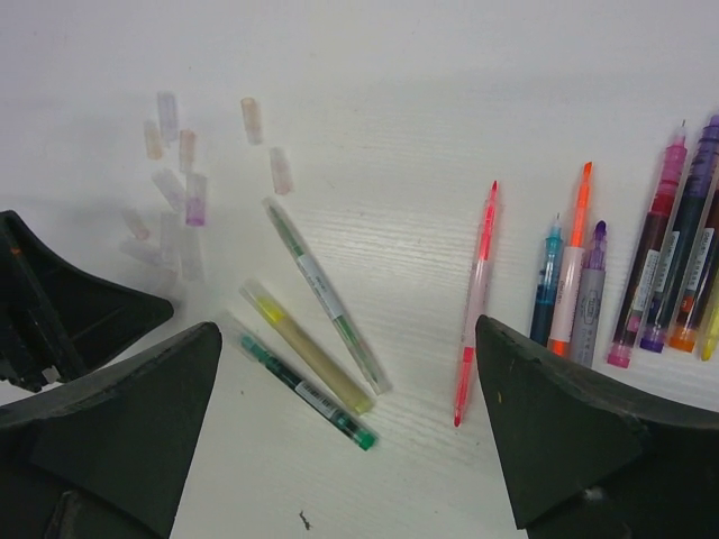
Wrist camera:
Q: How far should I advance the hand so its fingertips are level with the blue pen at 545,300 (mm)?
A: Around 54 mm.
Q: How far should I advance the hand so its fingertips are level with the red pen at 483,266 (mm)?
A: Around 80 mm.
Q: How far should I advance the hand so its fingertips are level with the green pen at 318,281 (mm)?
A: Around 97 mm.
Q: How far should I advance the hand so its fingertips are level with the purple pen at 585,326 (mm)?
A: Around 38 mm.
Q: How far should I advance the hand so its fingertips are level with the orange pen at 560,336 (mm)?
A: Around 37 mm.
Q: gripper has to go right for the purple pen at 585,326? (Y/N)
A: Y.
